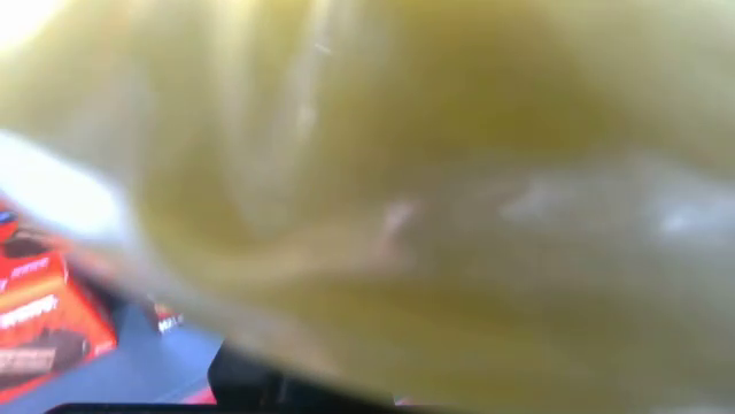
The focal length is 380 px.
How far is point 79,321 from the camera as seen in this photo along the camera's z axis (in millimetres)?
312

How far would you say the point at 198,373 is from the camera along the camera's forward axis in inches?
13.36

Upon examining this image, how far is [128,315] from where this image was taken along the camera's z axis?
0.38m

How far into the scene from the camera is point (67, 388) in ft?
1.07

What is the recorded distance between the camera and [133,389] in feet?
1.07

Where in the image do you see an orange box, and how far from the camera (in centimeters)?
(41,315), 28.9 centimeters

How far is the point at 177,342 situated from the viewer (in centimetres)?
36.1
